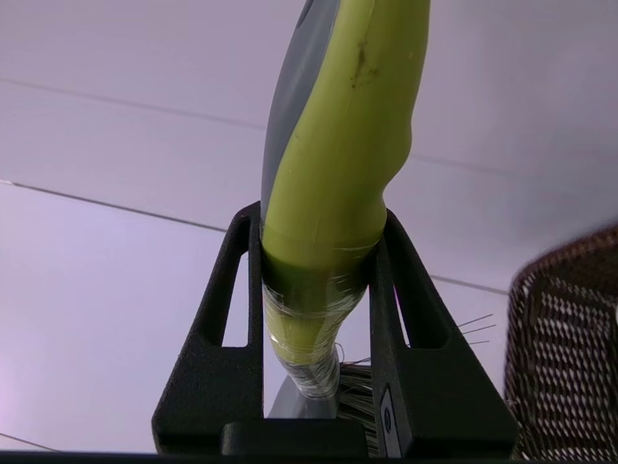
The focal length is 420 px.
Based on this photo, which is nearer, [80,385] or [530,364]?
[530,364]

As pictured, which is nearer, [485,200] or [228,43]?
[228,43]

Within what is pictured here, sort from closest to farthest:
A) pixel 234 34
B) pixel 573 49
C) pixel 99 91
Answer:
pixel 573 49 < pixel 234 34 < pixel 99 91

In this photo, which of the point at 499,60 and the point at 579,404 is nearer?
the point at 499,60

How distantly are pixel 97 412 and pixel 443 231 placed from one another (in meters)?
0.557

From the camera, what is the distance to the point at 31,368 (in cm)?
61.4

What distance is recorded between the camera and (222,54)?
0.247 m

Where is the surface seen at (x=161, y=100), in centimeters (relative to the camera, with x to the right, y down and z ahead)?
(-11.3, -10.0, 31.3)

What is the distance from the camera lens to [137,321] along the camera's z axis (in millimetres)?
608

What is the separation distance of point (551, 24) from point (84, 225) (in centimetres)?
62.3

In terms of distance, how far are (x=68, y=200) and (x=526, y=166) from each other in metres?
0.607

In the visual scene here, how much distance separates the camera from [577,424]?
403mm

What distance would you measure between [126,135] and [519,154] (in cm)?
32.4

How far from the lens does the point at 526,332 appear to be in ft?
1.434

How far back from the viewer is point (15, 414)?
610 millimetres

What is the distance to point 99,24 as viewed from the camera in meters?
0.237

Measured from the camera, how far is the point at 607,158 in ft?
0.886

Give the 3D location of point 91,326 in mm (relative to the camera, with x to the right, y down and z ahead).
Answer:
(-332, 144, 611)

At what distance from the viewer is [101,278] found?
61.2 cm

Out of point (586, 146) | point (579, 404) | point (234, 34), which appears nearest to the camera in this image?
point (234, 34)

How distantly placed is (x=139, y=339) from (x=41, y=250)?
20.9 centimetres

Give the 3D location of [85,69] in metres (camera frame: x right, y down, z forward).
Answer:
(-0.161, -0.117, 0.289)

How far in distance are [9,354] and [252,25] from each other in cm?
66.7
